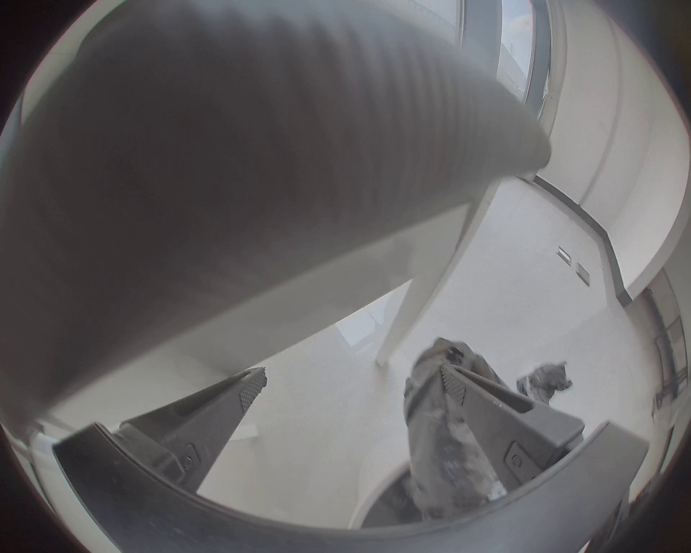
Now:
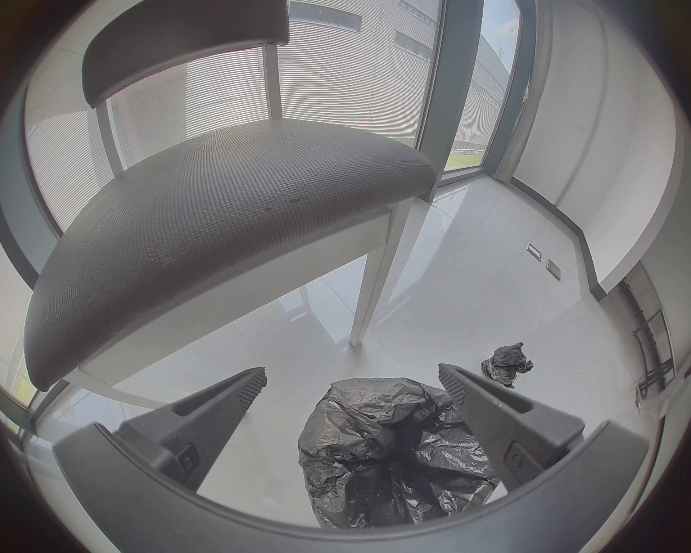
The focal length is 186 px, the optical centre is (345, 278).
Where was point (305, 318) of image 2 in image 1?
[327, 333]
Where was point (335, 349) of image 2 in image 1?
[358, 365]
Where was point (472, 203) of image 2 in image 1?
[499, 203]
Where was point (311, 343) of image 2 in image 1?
[333, 361]
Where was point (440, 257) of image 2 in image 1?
[472, 261]
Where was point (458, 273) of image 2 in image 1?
[492, 279]
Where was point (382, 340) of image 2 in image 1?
[413, 357]
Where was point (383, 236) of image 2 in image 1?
[458, 244]
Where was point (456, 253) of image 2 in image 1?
[489, 257]
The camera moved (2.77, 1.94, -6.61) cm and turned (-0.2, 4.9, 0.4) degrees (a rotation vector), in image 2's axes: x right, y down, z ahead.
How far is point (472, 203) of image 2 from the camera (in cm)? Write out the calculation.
In image 1: (499, 203)
Lens distortion: too large to triangulate
Depth by eye ≈ 106.5 cm
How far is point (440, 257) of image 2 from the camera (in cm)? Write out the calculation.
In image 1: (472, 261)
Lens distortion: too large to triangulate
Depth by eye ≈ 71.0 cm
